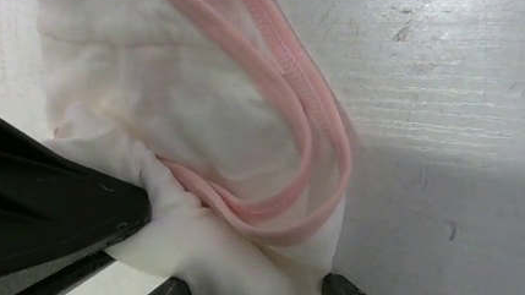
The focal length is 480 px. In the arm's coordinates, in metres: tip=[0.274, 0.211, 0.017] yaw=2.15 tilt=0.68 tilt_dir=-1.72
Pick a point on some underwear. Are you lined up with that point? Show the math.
Underwear: pixel (186, 93)
Where the gripper would land, going straight down: (249, 275)
Gap right in the picture: about -0.024 m
Gap up in the picture: about 0.053 m
Picture right, in the arm's axes = (cos(yaw), sin(yaw)) = (cos(2.15), sin(2.15)) = (-0.547, 0.837)
Picture up, in the arm's axes = (-sin(yaw), cos(yaw)) = (-0.837, -0.547)
Move = gap right * picture right + gap up * picture up = -0.024 * (-0.547, 0.837) + 0.053 * (-0.837, -0.547) = (-0.031, -0.049) m
Target = tip + move = (0.274, 0.211) + (-0.031, -0.049) = (0.243, 0.162) m
Length of the move = sqrt((-0.031)^2 + (-0.049)^2) = 0.058 m
Lined up (within 0.02 m)? 0.058 >= 0.02, so no
